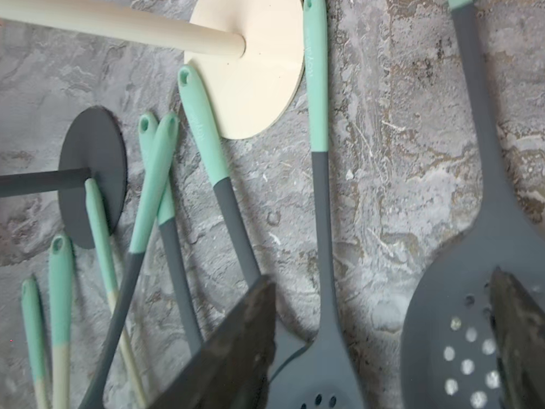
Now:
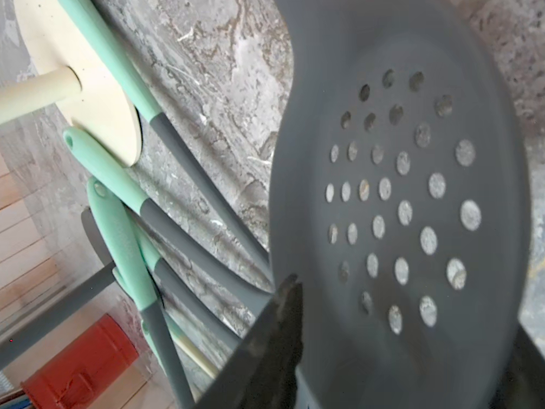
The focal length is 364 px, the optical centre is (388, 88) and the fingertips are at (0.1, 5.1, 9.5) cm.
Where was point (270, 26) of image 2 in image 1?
[476, 185]
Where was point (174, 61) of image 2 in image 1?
[363, 127]
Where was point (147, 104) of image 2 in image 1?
[323, 137]
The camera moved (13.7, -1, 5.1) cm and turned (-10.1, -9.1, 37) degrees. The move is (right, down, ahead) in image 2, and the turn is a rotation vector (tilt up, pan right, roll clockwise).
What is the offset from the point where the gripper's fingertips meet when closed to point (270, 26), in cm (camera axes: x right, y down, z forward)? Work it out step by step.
In image 1: (476, 185)
Lens distortion: small
Without the rotation = (476, 185) rotated by (10.1, 9.1, -37) degrees = (558, 33)
Disparity in x = 558 - 270 = 288 px
Pixels from centre = 558 - 388 = 170 px
Depth = (focal length * move right - pixels from centre * move ahead) / disparity = (364 * 13.7 - 170 * 5.1) / 288 = (4986.8 - 867) / 288 = 4119.8 / 288 = 14.3 cm
Right of the camera = (x - centre x) * depth / focal length = (270 - 388) * 14.3 / 364 = -4.6 cm
Down from the camera = (y - centre y) * depth / focal length = (26 - 88) * 14.3 / 364 = -2.4 cm
Offset = (right, down, depth) - fingertips = (-4.6, -2.4, 14.3) - (0.1, 5.1, 9.5) = (-4.7, -7.5, 4.8) cm
Between the fingers? no
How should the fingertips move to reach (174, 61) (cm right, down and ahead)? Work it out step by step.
In image 1: (363, 127)
Lens distortion: small
Without the rotation = (363, 127) rotated by (10.1, 9.1, -37) degrees = (426, 56)
Disparity in x = 426 - 174 = 252 px
Pixels from centre = 426 - 388 = 38 px
Depth = (focal length * move right - pixels from centre * move ahead) / disparity = (364 * 13.7 - 38 * 5.1) / 252 = (4986.8 - 193.8) / 252 = 4793 / 252 = 19.0 cm
Right of the camera = (x - centre x) * depth / focal length = (174 - 388) * 19.0 / 364 = -11.2 cm
Down from the camera = (y - centre y) * depth / focal length = (61 - 88) * 19.0 / 364 = -1.4 cm
Offset = (right, down, depth) - fingertips = (-11.2, -1.4, 19.0) - (0.1, 5.1, 9.5) = (-11.3, -6.5, 9.5) cm
Between the fingers? no
